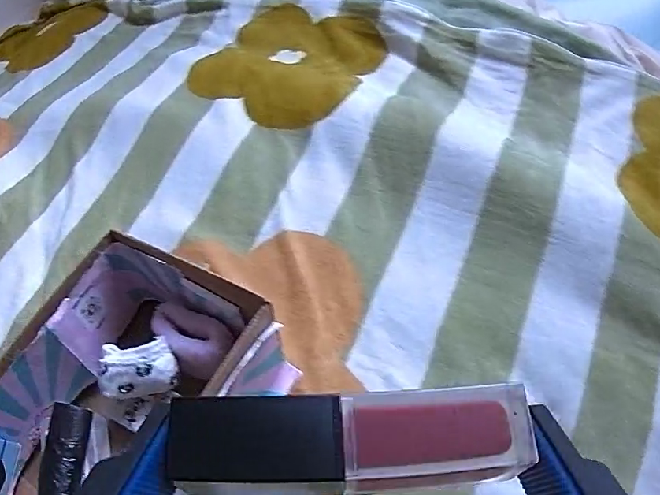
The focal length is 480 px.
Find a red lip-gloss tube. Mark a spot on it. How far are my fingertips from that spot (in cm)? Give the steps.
Where the fingertips would meet: at (350, 417), depth ≈ 12.9 cm
Red lip-gloss tube: at (305, 444), depth ≈ 9.9 cm
Forward = object depth - fingertip depth = 9.9 - 12.9 = -3.0 cm
Right of the fingertips ≈ -1.0 cm
Down from the fingertips ≈ -0.2 cm
Distance = sqrt(forward^2 + right^2 + down^2) = sqrt((-3.0)^2 + (-1.0)^2 + (-0.2)^2) = 3.2 cm
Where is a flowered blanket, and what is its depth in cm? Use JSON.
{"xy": [454, 192], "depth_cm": 47.2}
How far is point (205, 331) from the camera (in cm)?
37.7
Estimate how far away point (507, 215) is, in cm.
45.0
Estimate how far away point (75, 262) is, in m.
0.465
